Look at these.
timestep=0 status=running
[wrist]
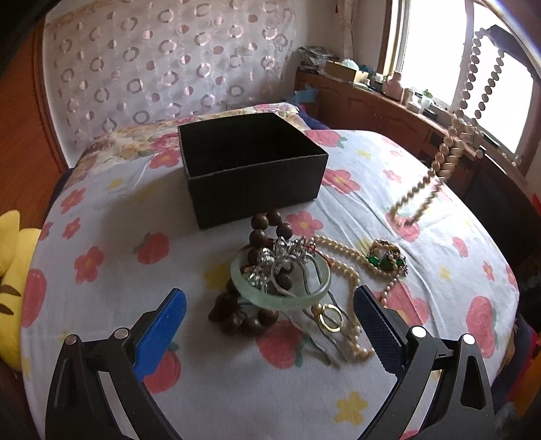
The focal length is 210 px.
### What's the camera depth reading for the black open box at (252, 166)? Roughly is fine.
155 mm.

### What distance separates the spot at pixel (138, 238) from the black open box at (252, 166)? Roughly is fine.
127 mm.

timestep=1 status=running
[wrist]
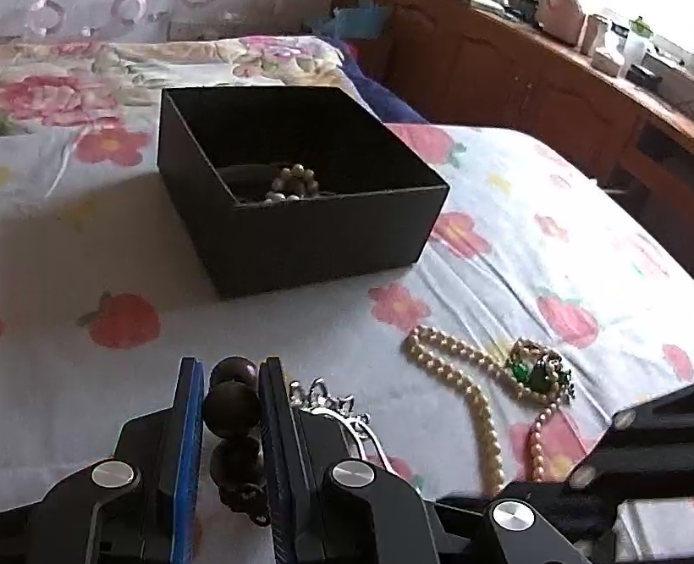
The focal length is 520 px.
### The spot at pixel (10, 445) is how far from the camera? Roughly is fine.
158 mm.

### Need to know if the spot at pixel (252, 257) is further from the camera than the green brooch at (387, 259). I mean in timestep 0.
No.

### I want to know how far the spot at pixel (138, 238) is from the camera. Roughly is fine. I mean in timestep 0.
170 mm.

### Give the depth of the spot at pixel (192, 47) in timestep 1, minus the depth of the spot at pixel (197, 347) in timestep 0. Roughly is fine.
1114 mm.

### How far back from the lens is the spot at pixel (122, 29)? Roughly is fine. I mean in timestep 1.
1743 mm.

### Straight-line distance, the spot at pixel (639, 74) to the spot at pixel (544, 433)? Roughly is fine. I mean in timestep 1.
1611 mm.

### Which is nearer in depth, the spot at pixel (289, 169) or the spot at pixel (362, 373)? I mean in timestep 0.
The spot at pixel (362, 373).

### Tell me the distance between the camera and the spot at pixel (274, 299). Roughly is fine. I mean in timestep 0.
118 mm.

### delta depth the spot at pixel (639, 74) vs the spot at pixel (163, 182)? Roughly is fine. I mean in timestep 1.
1089 mm.

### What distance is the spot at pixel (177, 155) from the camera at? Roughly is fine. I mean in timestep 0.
270 mm.

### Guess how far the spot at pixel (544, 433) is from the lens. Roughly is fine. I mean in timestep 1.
241 mm.

